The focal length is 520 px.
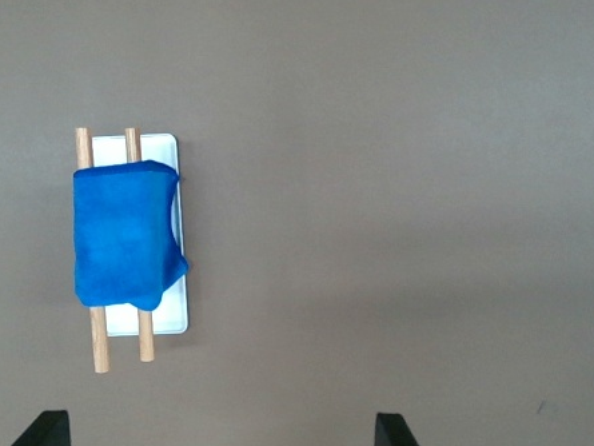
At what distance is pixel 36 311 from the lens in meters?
0.610

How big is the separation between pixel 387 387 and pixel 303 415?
0.369ft

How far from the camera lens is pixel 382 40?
631 mm

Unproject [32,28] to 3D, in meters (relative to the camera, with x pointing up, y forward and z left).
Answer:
(0.228, 0.592, 0.310)

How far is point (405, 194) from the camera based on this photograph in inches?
25.37

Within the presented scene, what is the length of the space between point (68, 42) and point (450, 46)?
451mm

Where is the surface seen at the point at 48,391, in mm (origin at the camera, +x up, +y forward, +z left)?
(-213, 617, 313)

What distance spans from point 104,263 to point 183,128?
20.6cm

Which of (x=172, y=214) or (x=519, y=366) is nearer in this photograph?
(x=172, y=214)

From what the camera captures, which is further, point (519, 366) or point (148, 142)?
point (519, 366)

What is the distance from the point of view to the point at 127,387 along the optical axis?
2.055ft

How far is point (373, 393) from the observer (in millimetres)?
656

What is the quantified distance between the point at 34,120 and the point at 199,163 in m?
0.203

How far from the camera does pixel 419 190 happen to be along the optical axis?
0.646 metres

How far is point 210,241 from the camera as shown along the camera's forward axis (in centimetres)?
62.6

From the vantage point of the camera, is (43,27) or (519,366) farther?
(519,366)

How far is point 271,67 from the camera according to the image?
0.620 metres

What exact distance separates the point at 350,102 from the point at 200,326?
0.327 metres

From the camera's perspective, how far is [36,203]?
1.979ft

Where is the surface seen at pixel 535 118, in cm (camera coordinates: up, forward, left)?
(12.6, 65.4, -28.7)

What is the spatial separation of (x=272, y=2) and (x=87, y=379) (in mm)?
512
